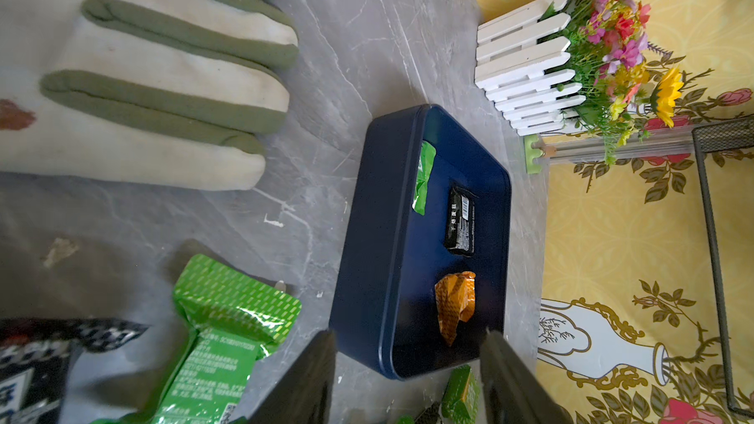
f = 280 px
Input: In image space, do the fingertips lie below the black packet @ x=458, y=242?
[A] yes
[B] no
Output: A
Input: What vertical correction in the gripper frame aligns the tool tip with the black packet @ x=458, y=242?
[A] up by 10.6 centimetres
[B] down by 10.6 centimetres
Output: B
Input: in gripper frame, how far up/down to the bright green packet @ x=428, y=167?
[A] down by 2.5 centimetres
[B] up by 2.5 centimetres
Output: A
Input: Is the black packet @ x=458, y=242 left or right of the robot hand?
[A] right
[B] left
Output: A
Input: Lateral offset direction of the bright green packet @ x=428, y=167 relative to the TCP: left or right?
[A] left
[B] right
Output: B
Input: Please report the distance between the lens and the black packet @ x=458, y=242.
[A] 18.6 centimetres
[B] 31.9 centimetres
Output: B
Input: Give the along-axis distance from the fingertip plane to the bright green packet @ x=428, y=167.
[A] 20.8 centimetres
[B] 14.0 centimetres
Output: A
